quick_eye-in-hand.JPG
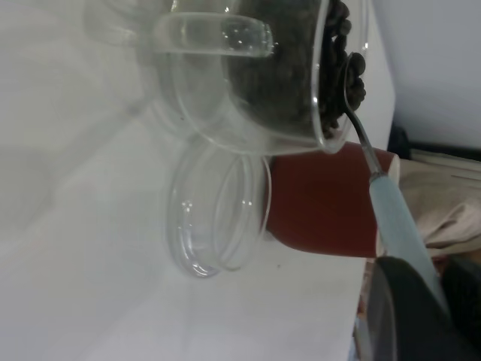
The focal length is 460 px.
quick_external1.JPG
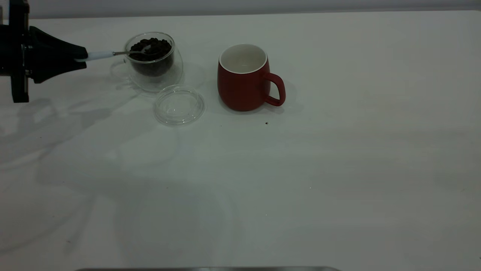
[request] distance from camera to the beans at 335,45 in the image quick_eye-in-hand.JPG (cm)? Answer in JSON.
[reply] {"value_cm": 20.5}
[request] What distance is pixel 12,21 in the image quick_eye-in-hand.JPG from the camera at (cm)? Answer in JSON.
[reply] {"value_cm": 14.3}
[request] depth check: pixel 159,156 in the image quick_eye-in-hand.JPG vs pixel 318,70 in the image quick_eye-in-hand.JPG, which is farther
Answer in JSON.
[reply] {"value": "pixel 159,156 in the image quick_eye-in-hand.JPG"}
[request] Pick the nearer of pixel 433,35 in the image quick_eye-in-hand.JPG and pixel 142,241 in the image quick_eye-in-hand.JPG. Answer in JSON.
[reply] {"value": "pixel 142,241 in the image quick_eye-in-hand.JPG"}
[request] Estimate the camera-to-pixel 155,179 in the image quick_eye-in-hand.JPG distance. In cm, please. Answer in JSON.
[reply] {"value_cm": 22.1}
